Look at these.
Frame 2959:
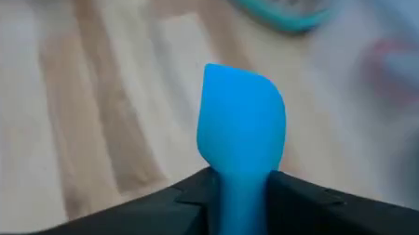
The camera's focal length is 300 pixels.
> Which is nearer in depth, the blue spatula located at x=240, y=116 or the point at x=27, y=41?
the blue spatula located at x=240, y=116
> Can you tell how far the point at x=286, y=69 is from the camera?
0.329 m
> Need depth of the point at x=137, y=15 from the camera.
0.351 m
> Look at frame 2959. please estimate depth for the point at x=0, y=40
0.318 m
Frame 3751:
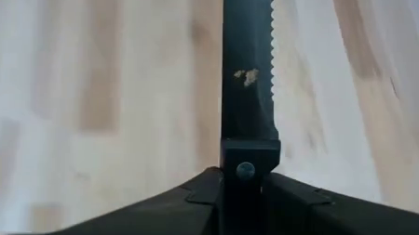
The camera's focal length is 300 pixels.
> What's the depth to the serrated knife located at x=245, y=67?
0.100 m
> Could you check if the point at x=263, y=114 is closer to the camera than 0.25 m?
yes
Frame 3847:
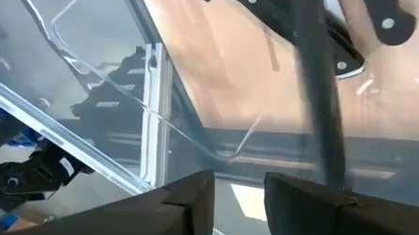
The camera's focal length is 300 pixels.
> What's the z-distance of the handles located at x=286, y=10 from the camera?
0.208 m
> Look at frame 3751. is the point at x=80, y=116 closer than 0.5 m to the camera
yes
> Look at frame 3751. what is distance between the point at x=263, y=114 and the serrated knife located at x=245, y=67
0.017 m
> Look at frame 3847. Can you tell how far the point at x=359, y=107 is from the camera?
0.238 m
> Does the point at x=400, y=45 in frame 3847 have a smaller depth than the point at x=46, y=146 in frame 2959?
yes
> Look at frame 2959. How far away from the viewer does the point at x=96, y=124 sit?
0.280 m
